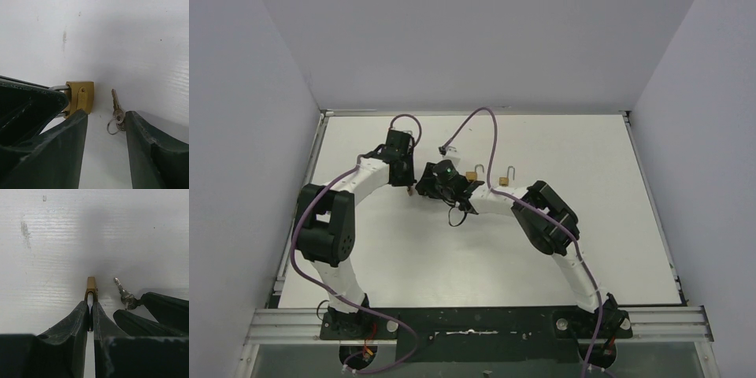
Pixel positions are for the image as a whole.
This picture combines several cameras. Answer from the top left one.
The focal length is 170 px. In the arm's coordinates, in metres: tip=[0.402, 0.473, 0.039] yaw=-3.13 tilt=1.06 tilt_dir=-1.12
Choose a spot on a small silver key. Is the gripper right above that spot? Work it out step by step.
Small silver key: pixel (114, 103)
Going straight down, the gripper lands at: (119, 112)
Error right in the picture ~ -0.005 m
Error up in the picture ~ 0.010 m
Picture right, in the arm's axes = (cos(yaw), sin(yaw)) = (cos(-3.13), sin(-3.13)) = (-1.000, -0.012)
Picture up, in the arm's axes = (-sin(yaw), cos(yaw)) = (0.012, -1.000)
Move = error right * picture right + error up * picture up = -0.005 * (-1.000, -0.012) + 0.010 * (0.012, -1.000) = (0.005, -0.010) m
Target = tip + move = (0.402, 0.473) + (0.005, -0.010) = (0.407, 0.463) m
Length of the move = sqrt(0.005**2 + (-0.010)**2) = 0.011 m
Lined up (within 0.02 m)? 0.011 < 0.02, so yes
